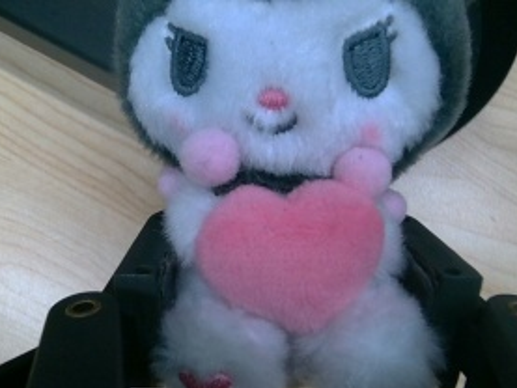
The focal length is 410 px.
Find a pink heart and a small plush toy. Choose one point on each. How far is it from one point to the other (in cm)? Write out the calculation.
Pink heart: pixel (288, 249), depth ≈ 5.6 cm
Small plush toy: pixel (292, 96), depth ≈ 5.9 cm
Difference across the image ≈ 2.2 cm
Depth difference = 5.9 - 5.6 = 0.3 cm
Total distance = √(difference across the image² + depth difference²) = √(2.2² + 0.3²) = 2.2 cm
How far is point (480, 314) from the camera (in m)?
0.071
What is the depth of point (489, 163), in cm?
18.6
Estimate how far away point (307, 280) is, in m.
0.056
